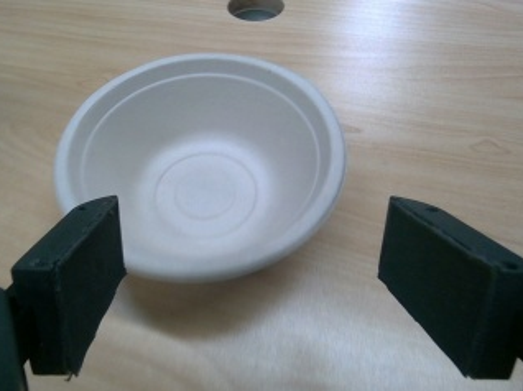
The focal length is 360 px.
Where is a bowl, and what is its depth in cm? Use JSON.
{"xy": [204, 137], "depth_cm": 21.5}
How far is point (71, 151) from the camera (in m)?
0.173
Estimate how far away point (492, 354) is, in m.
0.068
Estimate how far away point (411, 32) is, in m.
0.276
